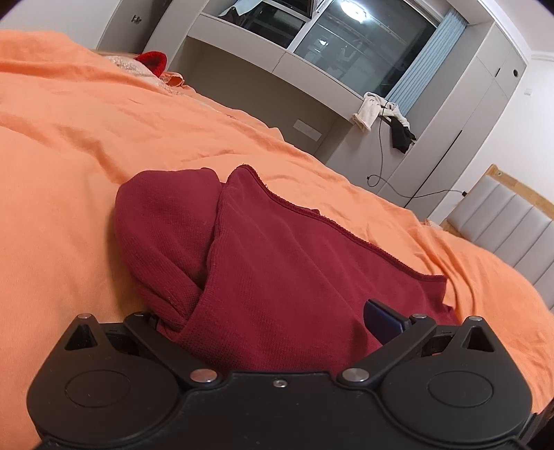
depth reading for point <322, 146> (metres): 2.1
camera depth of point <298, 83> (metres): 1.5
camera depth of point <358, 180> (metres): 1.8
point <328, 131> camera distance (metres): 2.2
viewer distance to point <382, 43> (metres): 1.9
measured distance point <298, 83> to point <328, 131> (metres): 0.7
